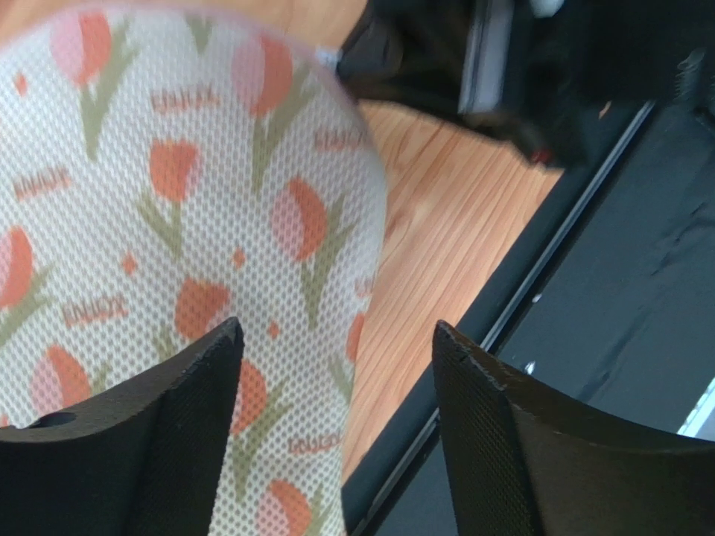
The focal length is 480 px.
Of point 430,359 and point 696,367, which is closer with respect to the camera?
point 430,359

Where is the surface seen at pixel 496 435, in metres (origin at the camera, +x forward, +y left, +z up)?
(0.089, -0.025, -0.031)

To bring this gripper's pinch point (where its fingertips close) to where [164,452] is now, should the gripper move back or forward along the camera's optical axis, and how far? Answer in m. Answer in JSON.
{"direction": "back", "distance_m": 0.067}

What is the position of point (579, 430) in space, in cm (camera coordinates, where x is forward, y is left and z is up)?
(7.0, -3.2, -2.3)

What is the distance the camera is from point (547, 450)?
0.225ft

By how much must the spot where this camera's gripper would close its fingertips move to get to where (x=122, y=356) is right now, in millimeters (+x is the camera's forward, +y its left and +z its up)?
(-19, 58, -4)

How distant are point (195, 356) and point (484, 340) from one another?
18.6 cm

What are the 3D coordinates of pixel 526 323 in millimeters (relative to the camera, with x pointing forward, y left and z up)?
(262, -91, -30)

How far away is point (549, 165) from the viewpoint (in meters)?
0.15

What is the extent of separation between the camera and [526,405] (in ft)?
0.28

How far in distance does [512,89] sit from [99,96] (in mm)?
108

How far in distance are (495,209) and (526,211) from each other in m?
0.02

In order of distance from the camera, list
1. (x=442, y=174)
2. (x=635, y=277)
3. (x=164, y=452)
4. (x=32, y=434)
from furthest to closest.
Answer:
(x=635, y=277) → (x=442, y=174) → (x=164, y=452) → (x=32, y=434)

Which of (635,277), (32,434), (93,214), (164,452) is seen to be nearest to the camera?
(32,434)

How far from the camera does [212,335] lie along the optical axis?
0.13 metres

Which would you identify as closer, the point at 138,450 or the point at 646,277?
the point at 138,450

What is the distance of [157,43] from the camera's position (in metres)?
0.13

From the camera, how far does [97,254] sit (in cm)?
12.8

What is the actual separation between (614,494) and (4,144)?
16.0cm

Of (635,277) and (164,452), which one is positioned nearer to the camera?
(164,452)

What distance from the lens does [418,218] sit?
24.9cm

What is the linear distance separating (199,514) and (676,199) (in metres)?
0.28

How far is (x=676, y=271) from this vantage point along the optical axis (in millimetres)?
274

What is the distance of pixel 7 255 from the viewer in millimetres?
130

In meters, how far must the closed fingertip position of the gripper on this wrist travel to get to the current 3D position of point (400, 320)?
0.11

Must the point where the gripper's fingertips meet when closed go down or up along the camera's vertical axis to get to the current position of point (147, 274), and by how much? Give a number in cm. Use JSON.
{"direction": "up", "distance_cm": 1.9}
